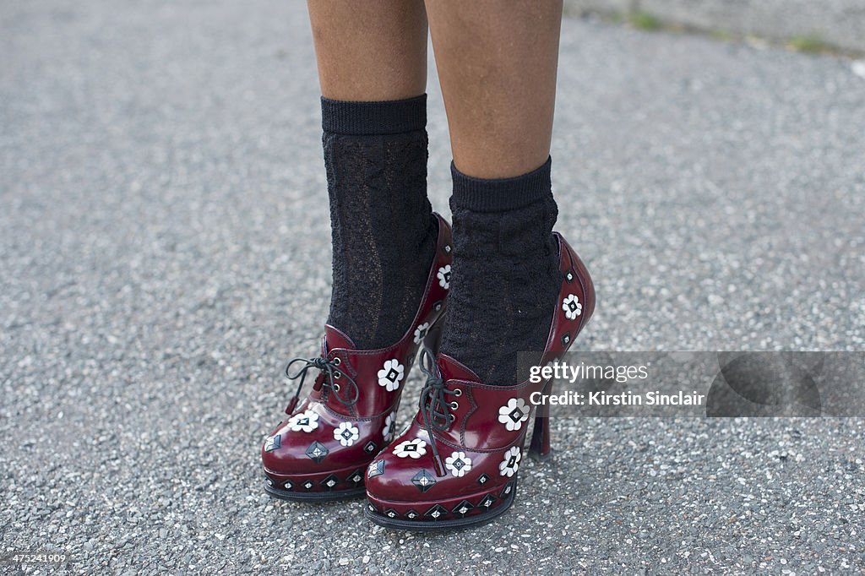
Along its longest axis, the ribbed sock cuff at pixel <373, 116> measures 8 centimeters.
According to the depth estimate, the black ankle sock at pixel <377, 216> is 99 centimeters from the camera.
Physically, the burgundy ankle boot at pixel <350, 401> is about 25 centimeters in length.
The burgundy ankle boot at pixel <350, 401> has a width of 10 centimeters.
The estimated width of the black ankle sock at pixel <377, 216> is 8 centimeters.
